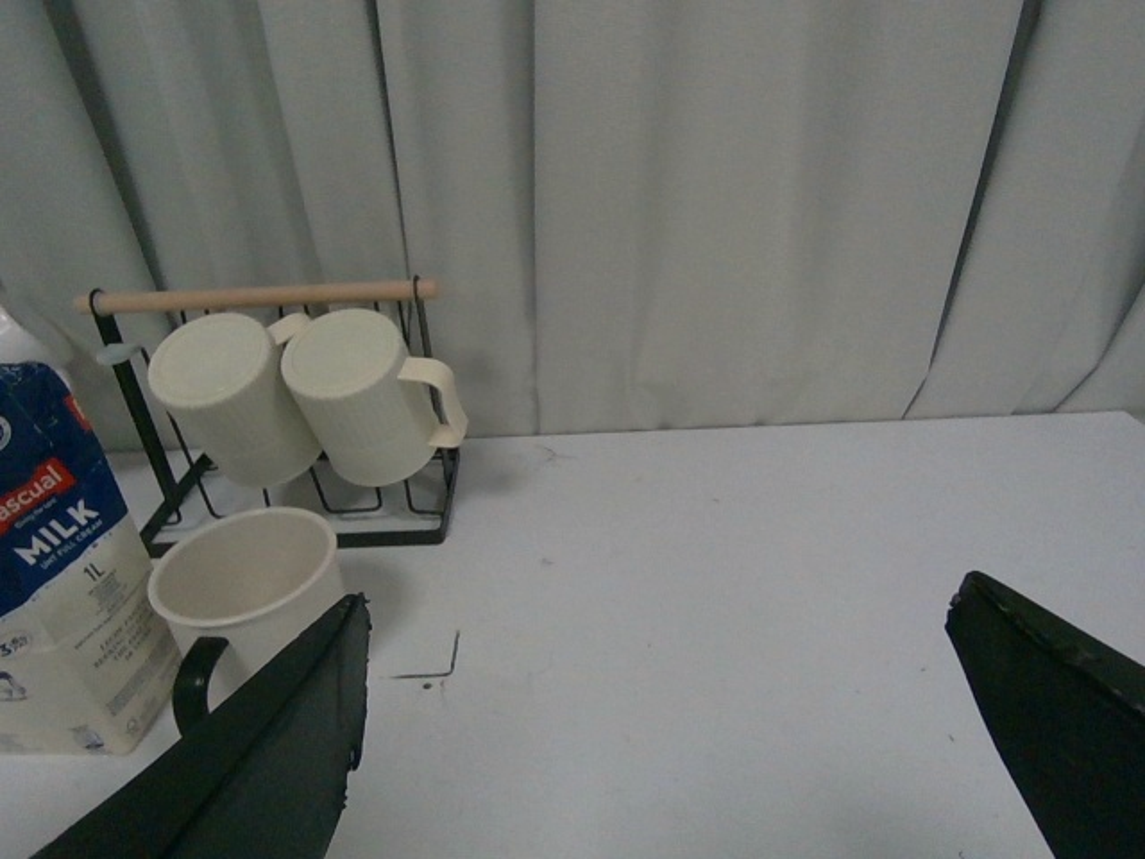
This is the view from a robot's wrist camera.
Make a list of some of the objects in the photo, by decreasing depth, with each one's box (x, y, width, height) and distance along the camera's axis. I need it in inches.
- black wire dish rack: [77, 277, 383, 281]; 21.3 in
- gray curtain: [0, 0, 1145, 447]; 20.2 in
- cream mug: [281, 308, 186, 179]; 17.2 in
- cream mug: [148, 506, 197, 194]; 16.9 in
- cream mug: [148, 313, 172, 174]; 16.6 in
- blue white milk carton: [0, 363, 179, 390]; 13.7 in

